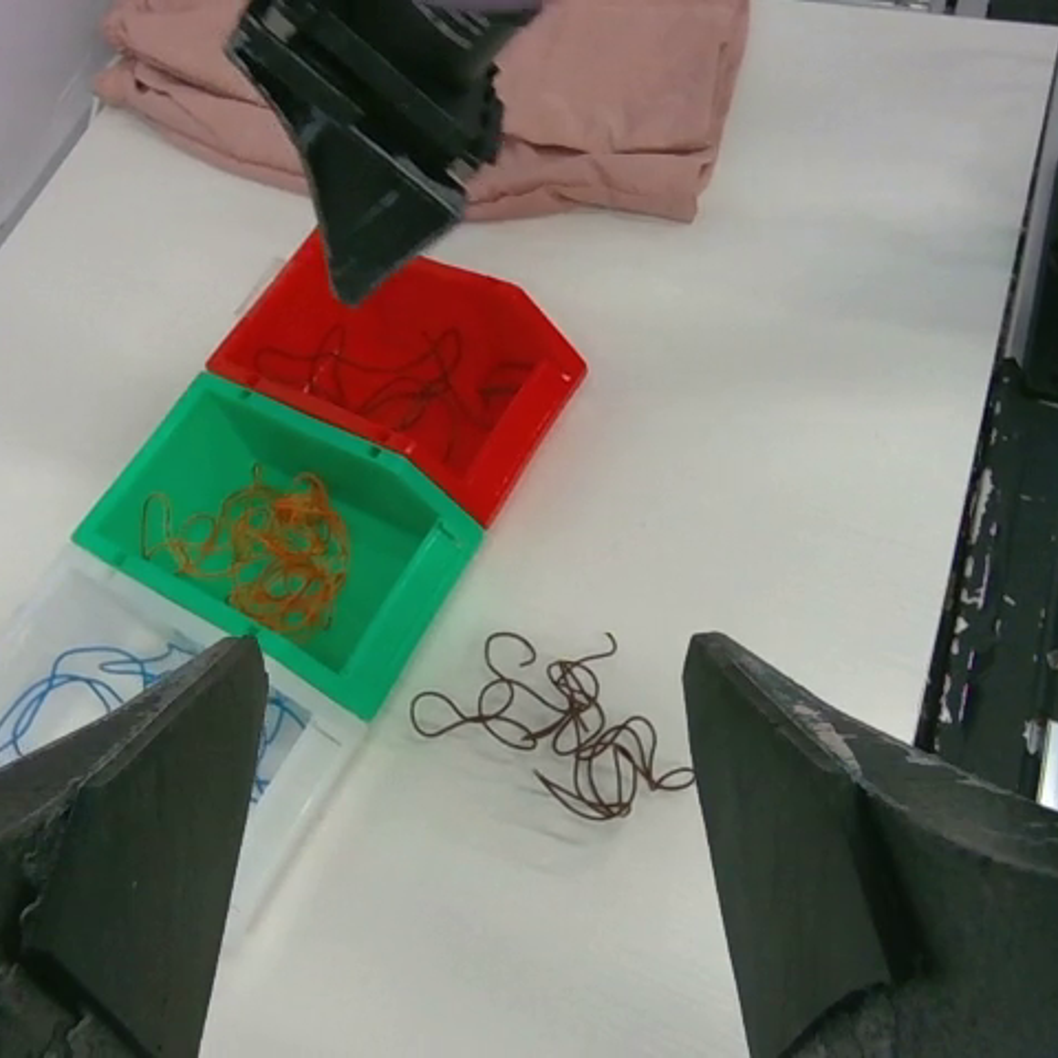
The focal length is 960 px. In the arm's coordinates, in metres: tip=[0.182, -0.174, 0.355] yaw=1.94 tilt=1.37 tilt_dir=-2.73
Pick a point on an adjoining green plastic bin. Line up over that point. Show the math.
Adjoining green plastic bin: pixel (225, 430)
Spot straight below the gripper: (624, 902)
Gap right in the image ~ -0.210 m
Gap up in the image ~ 0.259 m
Image right, in the arm's axes = (cos(yaw), sin(yaw)) = (cos(1.94), sin(1.94)) = (-0.361, 0.933)
Image up, in the arm's axes = (-sin(yaw), cos(yaw)) = (-0.933, -0.361)
Move = gap right * image right + gap up * image up = -0.210 * (-0.361, 0.933) + 0.259 * (-0.933, -0.361) = (-0.166, -0.289) m
Goal = tip + move = (0.182, -0.174) + (-0.166, -0.289) = (0.016, -0.463) m
Distance to move = sqrt((-0.166)**2 + (-0.289)**2) = 0.333 m
Already lined up (within 0.02 m)? 0.333 >= 0.02, so no
